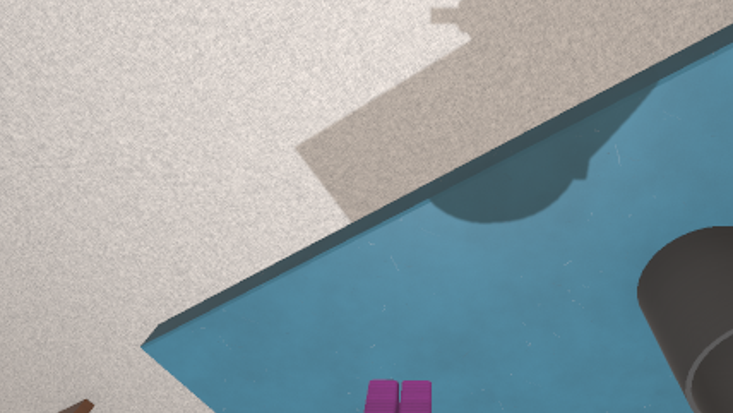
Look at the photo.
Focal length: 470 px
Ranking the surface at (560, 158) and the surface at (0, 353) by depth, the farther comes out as the surface at (0, 353).
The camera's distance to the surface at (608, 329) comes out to 31.1 cm.
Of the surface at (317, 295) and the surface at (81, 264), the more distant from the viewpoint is the surface at (81, 264).
